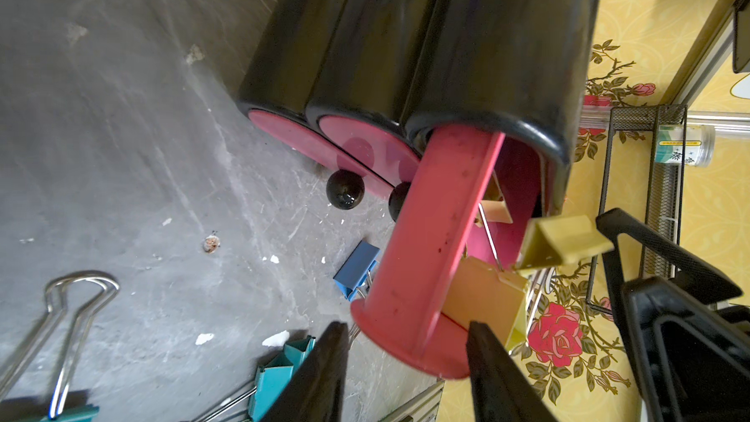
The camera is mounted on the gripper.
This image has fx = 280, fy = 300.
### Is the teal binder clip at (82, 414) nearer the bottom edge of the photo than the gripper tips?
Yes.

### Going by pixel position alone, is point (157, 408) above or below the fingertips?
In the 2D image, point (157, 408) is below the fingertips.

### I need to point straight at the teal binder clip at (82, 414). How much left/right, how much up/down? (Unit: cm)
Approximately 14.8 cm left and 6.1 cm down.

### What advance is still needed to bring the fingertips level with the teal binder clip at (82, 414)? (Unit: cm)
Around 0.7 cm forward.

